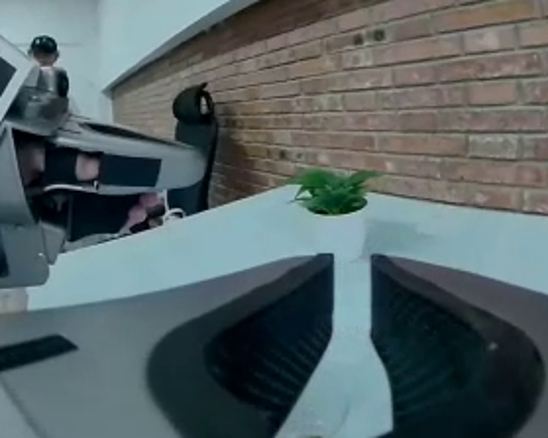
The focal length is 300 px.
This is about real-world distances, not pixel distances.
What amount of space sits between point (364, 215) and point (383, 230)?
146 millimetres

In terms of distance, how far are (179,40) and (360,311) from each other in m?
1.591

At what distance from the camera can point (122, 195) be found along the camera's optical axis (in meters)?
0.226

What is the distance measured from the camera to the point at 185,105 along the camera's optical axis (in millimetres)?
1288

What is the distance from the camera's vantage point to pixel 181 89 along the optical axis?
5.706 feet

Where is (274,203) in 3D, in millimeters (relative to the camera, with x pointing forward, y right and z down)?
(872, -1, -44)

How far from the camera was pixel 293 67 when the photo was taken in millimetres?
911

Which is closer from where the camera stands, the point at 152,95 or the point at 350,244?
the point at 350,244

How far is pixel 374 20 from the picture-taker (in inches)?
24.10

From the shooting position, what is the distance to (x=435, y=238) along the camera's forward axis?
53.1cm

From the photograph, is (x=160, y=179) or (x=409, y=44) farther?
(x=409, y=44)

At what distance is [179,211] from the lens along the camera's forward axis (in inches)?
51.51

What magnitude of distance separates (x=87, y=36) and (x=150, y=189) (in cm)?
475.3

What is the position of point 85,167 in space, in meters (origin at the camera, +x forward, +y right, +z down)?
(0.175, -0.114, -0.023)

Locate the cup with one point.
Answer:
(293,419)

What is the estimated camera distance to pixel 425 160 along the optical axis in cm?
65.2

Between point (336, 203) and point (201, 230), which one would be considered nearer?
point (336, 203)

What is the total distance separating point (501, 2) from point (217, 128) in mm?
1064
